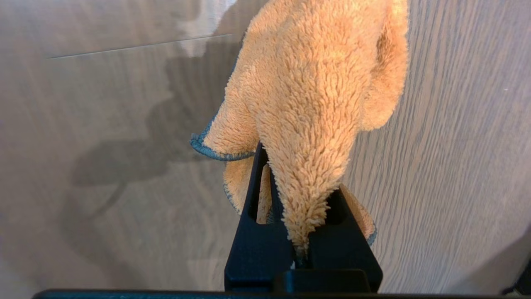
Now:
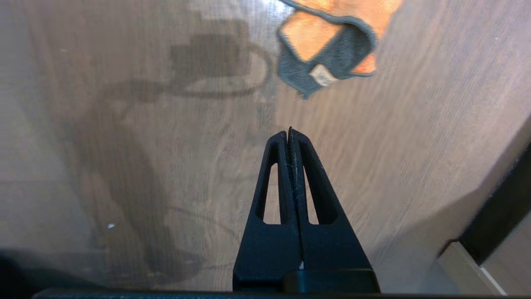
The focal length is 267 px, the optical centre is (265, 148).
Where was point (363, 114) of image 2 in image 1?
[365, 197]
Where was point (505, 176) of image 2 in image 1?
out of view
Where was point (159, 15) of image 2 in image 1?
[108, 160]
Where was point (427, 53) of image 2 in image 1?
[425, 123]
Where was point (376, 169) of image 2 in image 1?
[396, 244]
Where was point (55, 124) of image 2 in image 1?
[32, 281]
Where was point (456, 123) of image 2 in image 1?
[479, 181]
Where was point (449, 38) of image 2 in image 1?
[448, 103]
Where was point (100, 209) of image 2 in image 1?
out of view
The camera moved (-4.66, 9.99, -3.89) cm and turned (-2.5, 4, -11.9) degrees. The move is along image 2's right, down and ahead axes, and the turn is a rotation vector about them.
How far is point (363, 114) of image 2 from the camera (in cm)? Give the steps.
Match in image 1: (365, 197)
Lens distortion: small
With the camera's turn undone = (365, 197) rotated by (2.5, -4, 11.9) degrees = (333, 201)
Shift in y = 201 - 114 = 87 px
Pixels from centre = 201 - 148 = 53 px
Depth = (focal length * move down - pixels from centre * move ahead) / shift = (267 * 9.99 - 53 * (-3.89)) / 87 = (2667.33 - (-206.17)) / 87 = 2873.5 / 87 = 33.0 cm
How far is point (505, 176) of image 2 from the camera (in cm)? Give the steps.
Match in image 1: out of view, so can't triangulate
Estimated depth ≈ 39.8 cm
